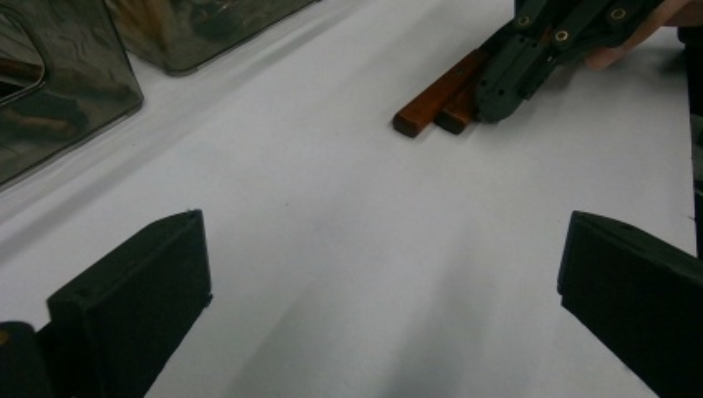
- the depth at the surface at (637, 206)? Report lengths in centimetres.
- 17.7 centimetres
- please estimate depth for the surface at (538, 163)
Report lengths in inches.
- 7.5 inches
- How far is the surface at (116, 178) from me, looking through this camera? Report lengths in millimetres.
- 156 millimetres
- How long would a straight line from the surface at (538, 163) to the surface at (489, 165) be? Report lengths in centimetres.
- 2.8 centimetres
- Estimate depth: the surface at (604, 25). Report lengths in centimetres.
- 16.7 centimetres
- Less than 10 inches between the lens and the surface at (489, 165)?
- yes
